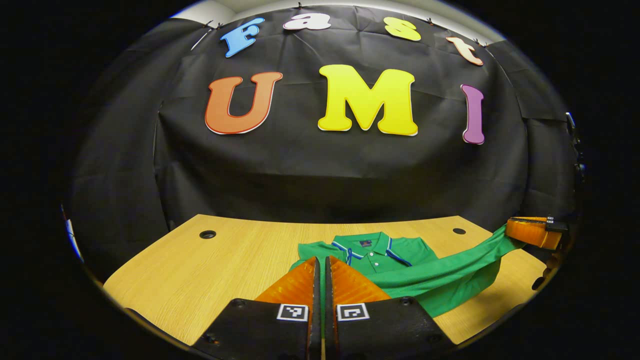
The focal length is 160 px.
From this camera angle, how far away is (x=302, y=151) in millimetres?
499

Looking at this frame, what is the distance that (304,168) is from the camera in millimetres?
511

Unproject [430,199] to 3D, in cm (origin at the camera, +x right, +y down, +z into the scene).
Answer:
(45.6, 8.3, 53.3)

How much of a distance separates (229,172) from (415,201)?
71.0cm

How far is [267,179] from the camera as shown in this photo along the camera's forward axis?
519mm

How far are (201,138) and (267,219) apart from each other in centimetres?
43.0

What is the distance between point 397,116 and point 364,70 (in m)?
0.22

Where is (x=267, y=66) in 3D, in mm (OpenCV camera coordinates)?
(-187, -476, 418)

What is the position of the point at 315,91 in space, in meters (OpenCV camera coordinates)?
(-0.011, -0.337, 0.452)

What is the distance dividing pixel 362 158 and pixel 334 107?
21.2 centimetres

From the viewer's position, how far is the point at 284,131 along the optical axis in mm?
481

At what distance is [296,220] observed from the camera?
22.22 inches

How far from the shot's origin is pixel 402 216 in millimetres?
568

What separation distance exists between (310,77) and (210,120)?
1.295ft

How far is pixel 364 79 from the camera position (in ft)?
1.42

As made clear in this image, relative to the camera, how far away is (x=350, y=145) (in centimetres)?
50.5

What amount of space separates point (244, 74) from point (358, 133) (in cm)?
49.0

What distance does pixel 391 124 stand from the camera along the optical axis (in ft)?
1.56
